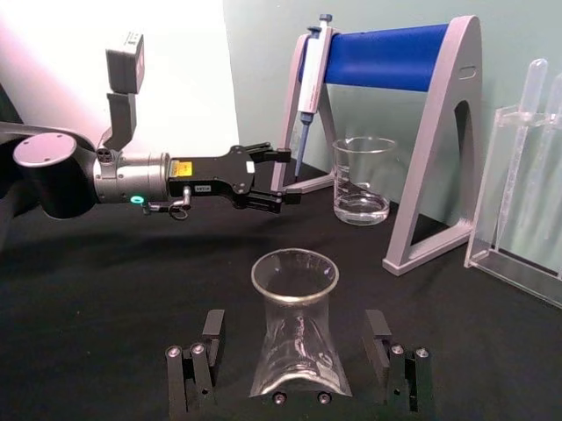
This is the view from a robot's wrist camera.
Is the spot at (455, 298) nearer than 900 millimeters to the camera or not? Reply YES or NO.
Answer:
YES
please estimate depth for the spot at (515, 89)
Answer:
388 millimeters
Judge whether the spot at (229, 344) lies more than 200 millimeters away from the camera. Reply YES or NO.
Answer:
YES
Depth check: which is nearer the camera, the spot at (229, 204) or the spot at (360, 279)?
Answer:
the spot at (360, 279)
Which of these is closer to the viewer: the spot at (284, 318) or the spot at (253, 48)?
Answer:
the spot at (284, 318)
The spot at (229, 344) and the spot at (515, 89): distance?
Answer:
415 millimeters
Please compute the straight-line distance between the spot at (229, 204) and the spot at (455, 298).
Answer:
388 millimeters
